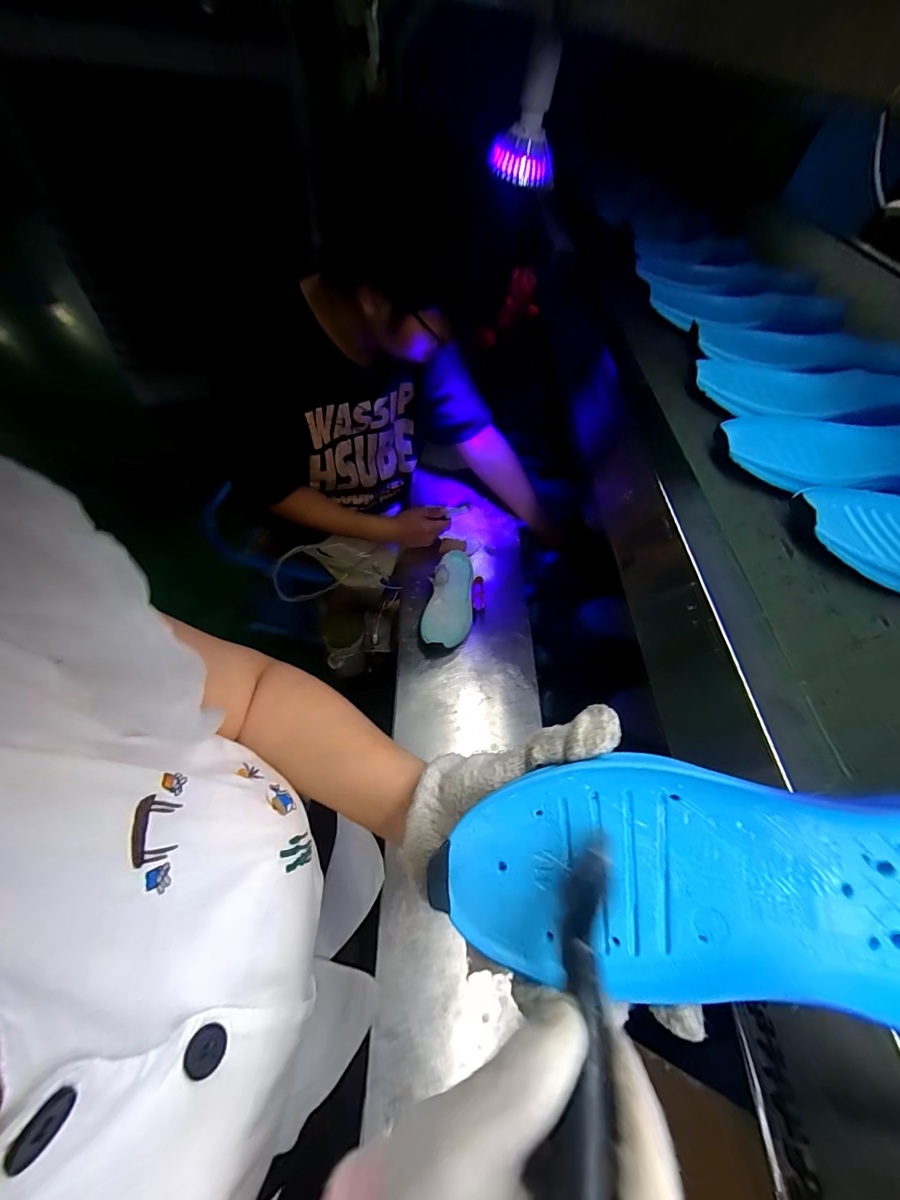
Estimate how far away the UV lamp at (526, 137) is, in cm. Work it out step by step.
Edges: (541, 27), (531, 190)
Actual size ≈ 18.9 cm
Size in pixels = √((541 - 531)² + (190 - 27)²) = 163 px
Focal length ≈ 410 px
Distance = focal length · actual size / size in pixels = 410 · 18.9 / 163 = 47.5 cm
